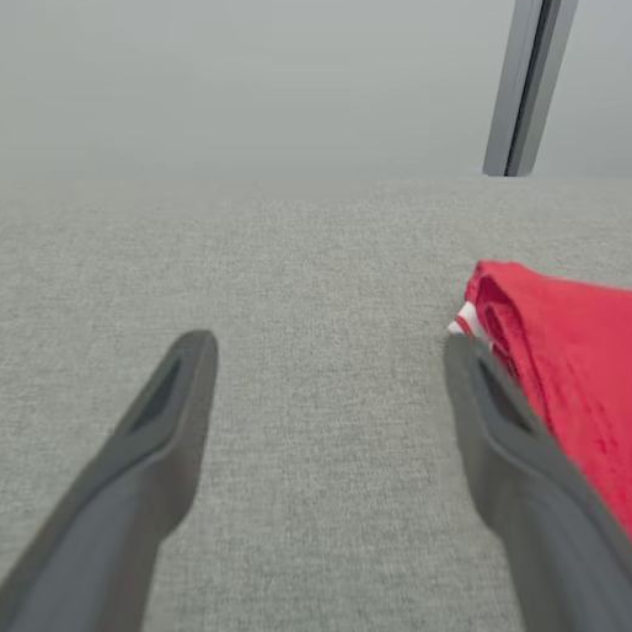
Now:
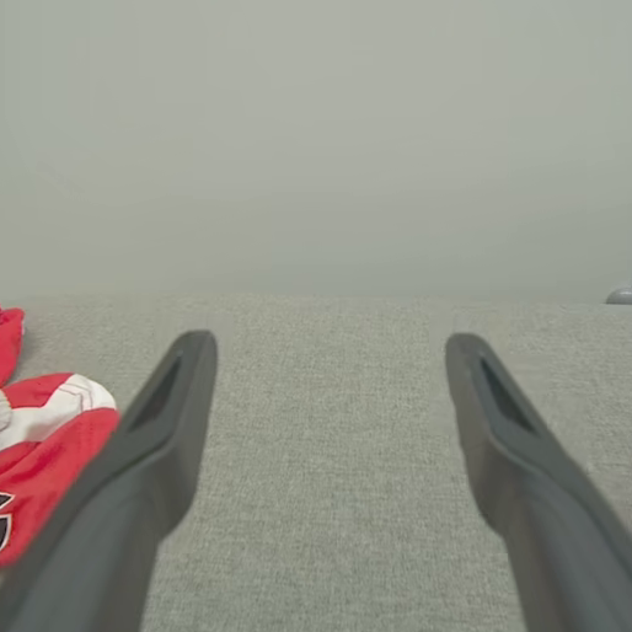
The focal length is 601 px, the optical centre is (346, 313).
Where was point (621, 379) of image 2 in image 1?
[442, 235]
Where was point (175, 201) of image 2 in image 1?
out of view
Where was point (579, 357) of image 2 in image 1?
[405, 218]
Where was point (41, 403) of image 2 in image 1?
out of view
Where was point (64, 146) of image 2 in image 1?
out of view
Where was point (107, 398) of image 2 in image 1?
out of view
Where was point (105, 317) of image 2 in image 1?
out of view
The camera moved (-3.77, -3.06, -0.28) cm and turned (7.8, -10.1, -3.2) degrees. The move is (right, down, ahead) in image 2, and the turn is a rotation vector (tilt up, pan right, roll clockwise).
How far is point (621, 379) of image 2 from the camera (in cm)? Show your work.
Match in image 1: (442, 235)
Lens distortion: small
Corrected for the turn = (442, 235) rotated by (-7.8, 10.1, 3.2) degrees = (556, 324)
Shift in x = 556 - 621 = -65 px
Pixels from centre = 556 - 346 = 210 px
Depth = (focal length * move right - pixels from centre * move ahead) / shift = (601 * (-3.77) - 210 * (-0.28)) / (-65) = (-2265.77 - (-58.8)) / (-65) = -2206.97 / (-65) = 34.0 cm
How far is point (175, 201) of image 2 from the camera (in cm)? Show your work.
Match in image 1: out of view, so can't triangulate
Depth by eye ~ 71.4 cm
